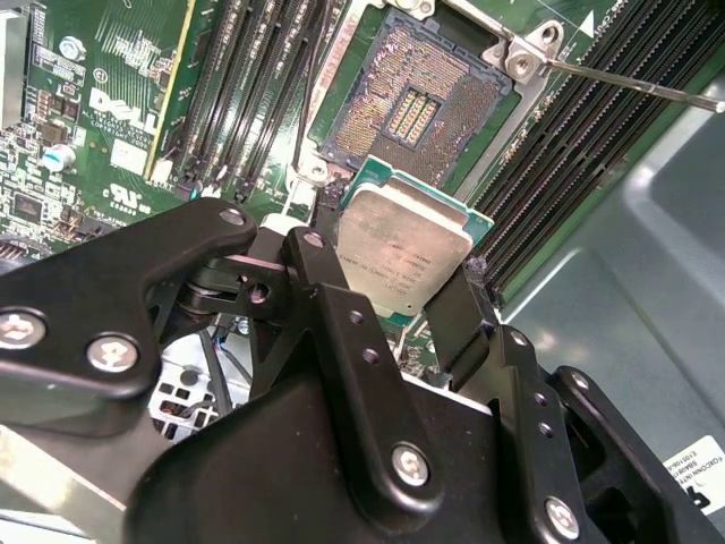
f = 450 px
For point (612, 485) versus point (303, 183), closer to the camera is point (612, 485).
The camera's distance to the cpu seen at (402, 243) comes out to 14.3cm.
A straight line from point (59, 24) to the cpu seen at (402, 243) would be 14.3cm long.
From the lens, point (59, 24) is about 15.6cm away.
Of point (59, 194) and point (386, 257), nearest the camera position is point (386, 257).
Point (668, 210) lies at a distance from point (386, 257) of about 11.0cm.
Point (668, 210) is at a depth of 16.6cm.
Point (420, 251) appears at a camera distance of 14.4cm.
